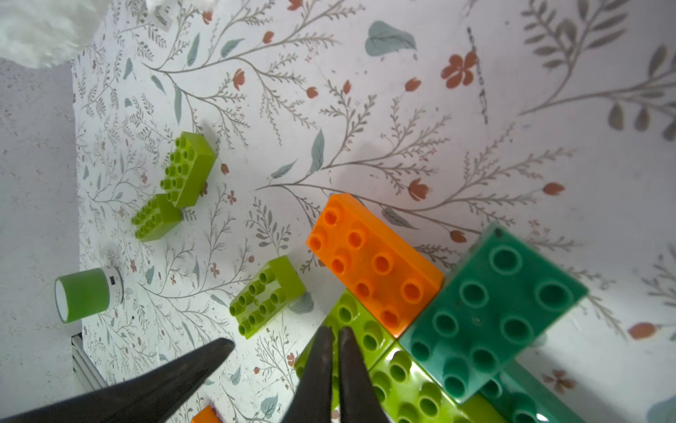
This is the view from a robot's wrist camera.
Query: Say the depth of the dark green oblong studded brick seen at x=493, y=312.
Result: 0.09 metres
Query: The dark green oblong studded brick seen at x=493, y=312: how far above or below the gripper axis, as the wrist camera sees it?
Result: 0.02 metres up
Query: Determine the left-right offset of the dark green oblong studded brick seen at x=493, y=312 from the fingertips.
Result: 0.06 metres right
